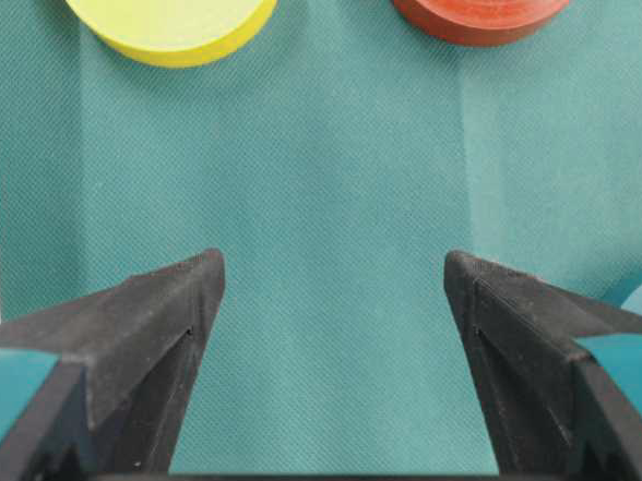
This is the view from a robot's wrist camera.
Prompt: I want to know how far the spot at (x=526, y=152) is from the camera.
A: 23 cm B: 11 cm
Response: A: 23 cm

Prompt: Does the spot at (x=264, y=231) appear closer to the camera than the spot at (x=33, y=429) in this picture?
A: No B: Yes
Response: A: No

Prompt: What's the camera's distance to the spot at (x=413, y=395)?
A: 23 cm B: 14 cm C: 5 cm D: 8 cm
Response: A: 23 cm

Prompt: If I drew a straight line from the spot at (x=264, y=231) to the spot at (x=33, y=429), how long would it be?
A: 7 cm B: 10 cm C: 16 cm
Response: C: 16 cm

Prompt: How far is the spot at (x=281, y=197) from where the picture was taken?
A: 23 cm B: 12 cm
Response: A: 23 cm

Prompt: State how much farther from the camera the spot at (x=32, y=49) is than the spot at (x=491, y=297).
A: 5 cm B: 34 cm C: 10 cm D: 18 cm
Response: C: 10 cm

